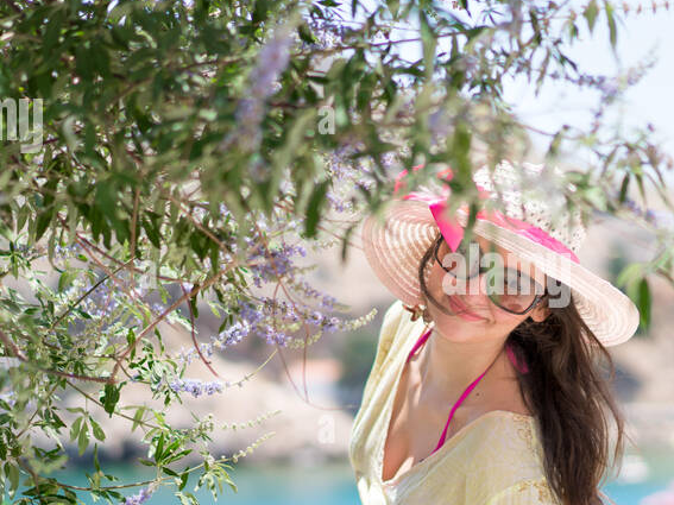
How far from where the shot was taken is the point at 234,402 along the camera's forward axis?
95.4 feet

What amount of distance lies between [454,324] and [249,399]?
2604 centimetres

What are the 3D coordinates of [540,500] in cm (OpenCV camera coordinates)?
(32, 39, 195)

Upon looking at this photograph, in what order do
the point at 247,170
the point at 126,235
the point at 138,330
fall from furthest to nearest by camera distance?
the point at 138,330 → the point at 126,235 → the point at 247,170

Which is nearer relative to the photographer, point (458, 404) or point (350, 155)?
point (350, 155)

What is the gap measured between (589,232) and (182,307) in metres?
0.95

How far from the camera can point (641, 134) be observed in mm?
1242

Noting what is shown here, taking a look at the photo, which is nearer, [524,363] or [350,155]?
[350,155]

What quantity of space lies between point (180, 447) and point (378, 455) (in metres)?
0.52

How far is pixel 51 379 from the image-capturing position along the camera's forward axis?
6.07 ft

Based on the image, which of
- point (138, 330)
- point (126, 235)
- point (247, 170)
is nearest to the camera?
point (247, 170)

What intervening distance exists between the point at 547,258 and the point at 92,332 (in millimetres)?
696

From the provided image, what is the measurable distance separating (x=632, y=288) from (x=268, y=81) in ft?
1.32

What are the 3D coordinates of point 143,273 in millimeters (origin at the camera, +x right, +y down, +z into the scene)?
(-301, 35, 2043)

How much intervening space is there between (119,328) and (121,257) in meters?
0.17

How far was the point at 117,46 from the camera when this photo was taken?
1404mm

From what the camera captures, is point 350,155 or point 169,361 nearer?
point 350,155

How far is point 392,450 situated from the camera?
7.77 feet

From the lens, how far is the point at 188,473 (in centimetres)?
197

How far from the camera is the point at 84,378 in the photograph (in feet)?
6.19

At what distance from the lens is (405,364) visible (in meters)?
2.52

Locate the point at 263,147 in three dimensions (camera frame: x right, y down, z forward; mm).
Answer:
(-69, -99, 1232)

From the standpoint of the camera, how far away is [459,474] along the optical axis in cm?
203
